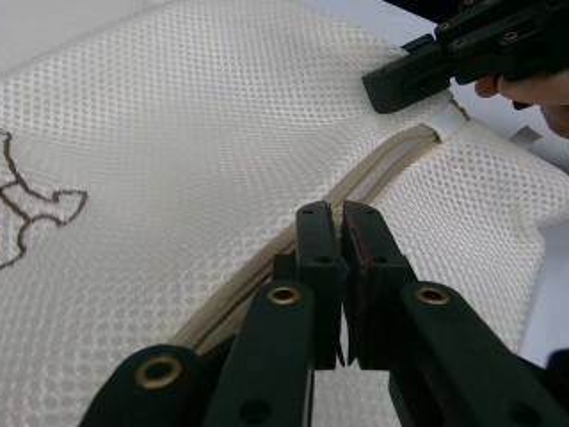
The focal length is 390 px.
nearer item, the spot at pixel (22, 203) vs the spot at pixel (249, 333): the spot at pixel (249, 333)
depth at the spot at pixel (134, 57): 0.224 m
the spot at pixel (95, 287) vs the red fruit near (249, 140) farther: no red fruit in view
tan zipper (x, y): (383, 164)
